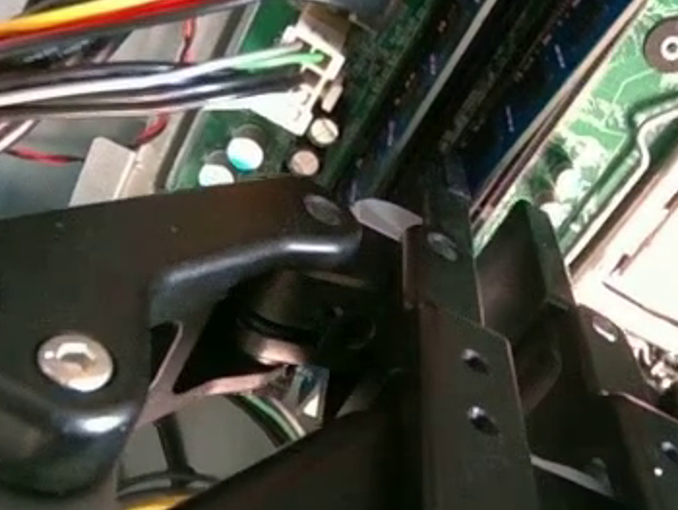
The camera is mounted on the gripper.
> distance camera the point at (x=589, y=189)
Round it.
roughly 0.18 metres
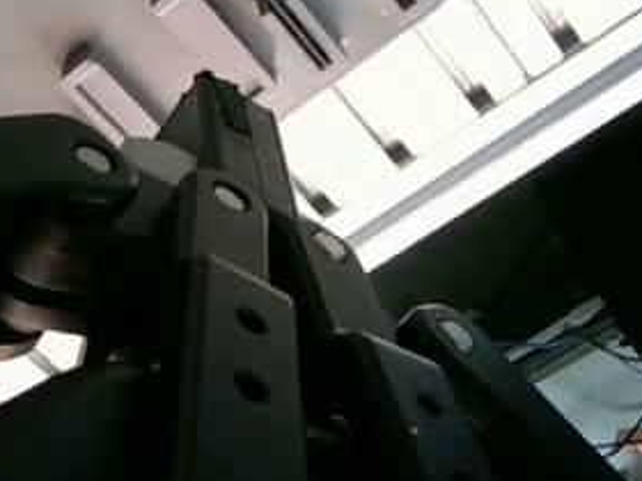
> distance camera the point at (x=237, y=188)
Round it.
roughly 0.13 metres
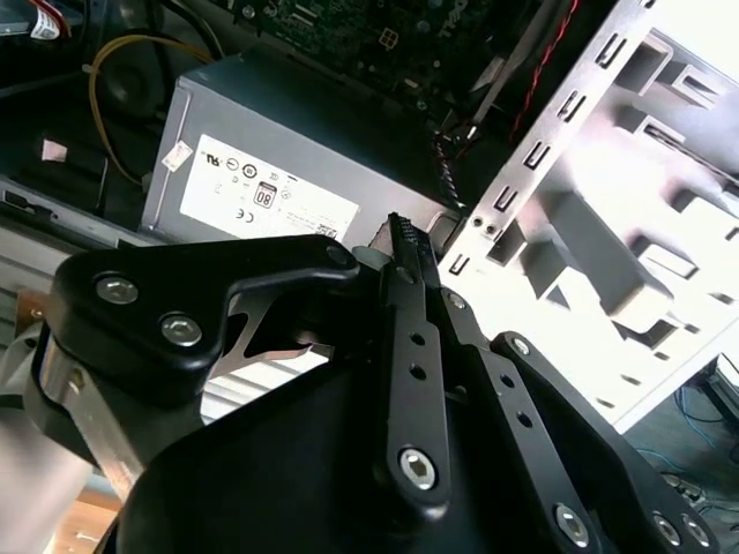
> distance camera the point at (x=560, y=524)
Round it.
roughly 0.06 metres
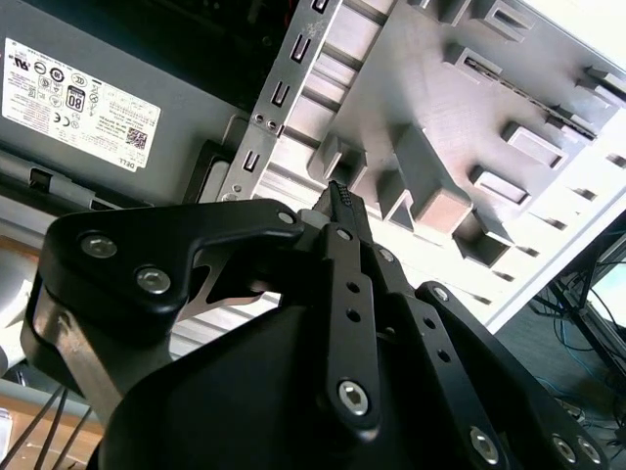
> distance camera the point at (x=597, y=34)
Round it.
roughly 0.31 metres
